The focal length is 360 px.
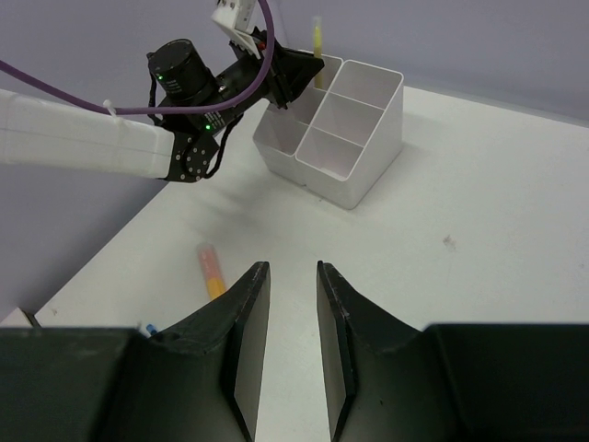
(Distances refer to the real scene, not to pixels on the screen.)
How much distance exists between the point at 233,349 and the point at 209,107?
0.381 metres

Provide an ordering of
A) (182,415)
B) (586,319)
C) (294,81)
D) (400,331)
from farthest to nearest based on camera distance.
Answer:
(294,81) > (586,319) > (400,331) > (182,415)

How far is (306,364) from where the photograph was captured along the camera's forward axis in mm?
426

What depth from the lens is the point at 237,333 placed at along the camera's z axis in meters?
0.078

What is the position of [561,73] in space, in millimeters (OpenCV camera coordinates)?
(383, -207, 507)

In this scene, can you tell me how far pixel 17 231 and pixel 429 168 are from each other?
24.87 inches

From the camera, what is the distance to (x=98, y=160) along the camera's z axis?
339 mm

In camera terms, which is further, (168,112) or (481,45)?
(481,45)

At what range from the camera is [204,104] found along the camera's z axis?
1.395 ft

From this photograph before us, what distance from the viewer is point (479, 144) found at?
0.536 meters

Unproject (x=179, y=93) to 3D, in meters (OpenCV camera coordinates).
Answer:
(-0.127, -0.142, 0.407)

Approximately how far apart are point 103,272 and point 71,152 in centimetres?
34.2

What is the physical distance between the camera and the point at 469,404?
29 mm

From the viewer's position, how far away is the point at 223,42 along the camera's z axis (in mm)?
687

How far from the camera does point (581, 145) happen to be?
48.8cm

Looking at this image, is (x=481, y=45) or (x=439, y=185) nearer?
(x=439, y=185)

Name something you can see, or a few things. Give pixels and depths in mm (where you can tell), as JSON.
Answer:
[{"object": "orange marker", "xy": [210, 269], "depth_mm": 531}, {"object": "tray", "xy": [336, 133]}]

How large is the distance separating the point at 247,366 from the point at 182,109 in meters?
0.367
